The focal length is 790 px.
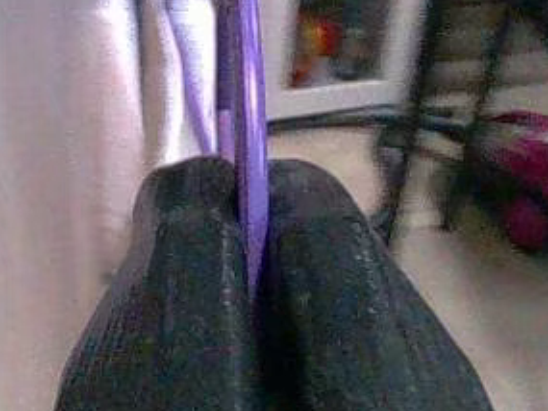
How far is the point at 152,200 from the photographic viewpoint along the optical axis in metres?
0.083

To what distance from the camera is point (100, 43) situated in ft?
1.334

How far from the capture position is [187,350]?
0.064 metres

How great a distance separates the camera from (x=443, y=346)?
71 mm

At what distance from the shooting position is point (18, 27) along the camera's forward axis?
477 mm

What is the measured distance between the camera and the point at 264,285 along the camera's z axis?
3.04 inches

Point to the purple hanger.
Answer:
(241,79)
